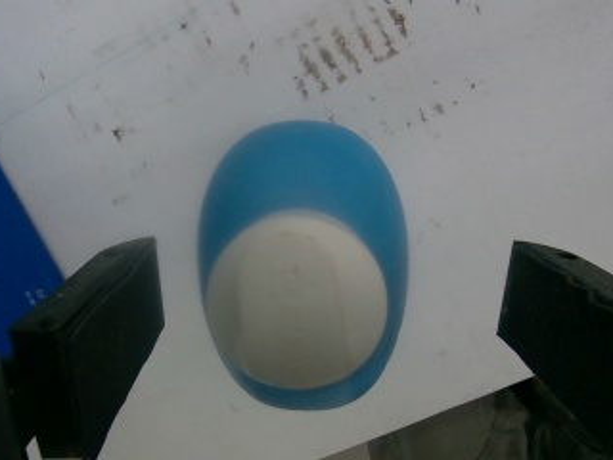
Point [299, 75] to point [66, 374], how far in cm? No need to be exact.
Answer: 22 centimetres
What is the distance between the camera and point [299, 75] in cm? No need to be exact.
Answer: 25 centimetres
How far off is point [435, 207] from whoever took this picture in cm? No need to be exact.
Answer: 26 centimetres
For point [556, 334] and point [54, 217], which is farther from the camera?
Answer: point [54, 217]
